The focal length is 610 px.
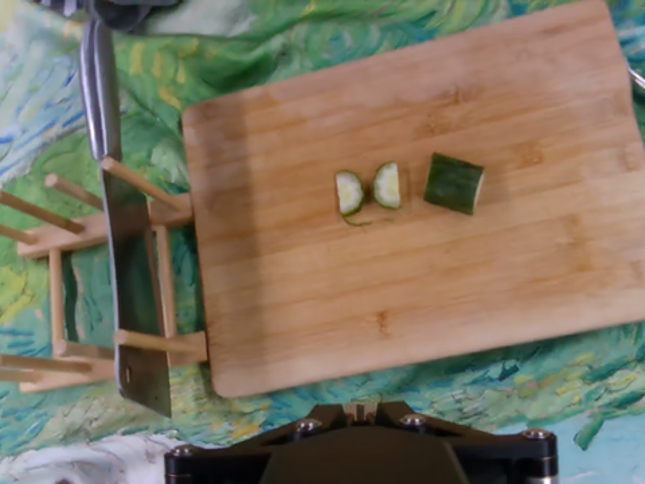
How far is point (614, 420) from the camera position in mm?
386

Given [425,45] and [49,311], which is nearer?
[425,45]

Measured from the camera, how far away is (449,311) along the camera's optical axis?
417 millimetres

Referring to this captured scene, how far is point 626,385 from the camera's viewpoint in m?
0.389

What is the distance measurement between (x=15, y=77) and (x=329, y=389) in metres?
0.413

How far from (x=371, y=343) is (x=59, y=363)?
0.739ft

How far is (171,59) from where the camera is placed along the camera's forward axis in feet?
1.698

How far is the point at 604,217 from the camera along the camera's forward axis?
1.321 ft

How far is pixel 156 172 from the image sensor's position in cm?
52.2

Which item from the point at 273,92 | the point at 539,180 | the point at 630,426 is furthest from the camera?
the point at 273,92

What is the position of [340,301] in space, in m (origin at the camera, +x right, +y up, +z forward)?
(0.013, -0.043, 0.439)

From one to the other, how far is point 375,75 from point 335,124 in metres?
0.049

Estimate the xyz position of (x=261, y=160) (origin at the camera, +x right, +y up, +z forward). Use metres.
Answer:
(-0.048, 0.064, 0.481)

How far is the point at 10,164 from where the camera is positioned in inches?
22.25

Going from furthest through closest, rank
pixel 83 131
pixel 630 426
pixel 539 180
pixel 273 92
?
pixel 83 131
pixel 273 92
pixel 539 180
pixel 630 426

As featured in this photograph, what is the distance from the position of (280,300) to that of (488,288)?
151mm

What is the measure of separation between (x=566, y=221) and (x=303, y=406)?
0.230m

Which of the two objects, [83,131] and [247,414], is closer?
[247,414]

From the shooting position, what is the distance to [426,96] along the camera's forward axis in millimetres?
457

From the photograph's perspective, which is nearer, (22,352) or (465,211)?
(465,211)

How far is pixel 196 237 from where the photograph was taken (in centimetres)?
49.6

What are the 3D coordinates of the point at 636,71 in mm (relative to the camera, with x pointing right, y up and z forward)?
(229, 125, 433)
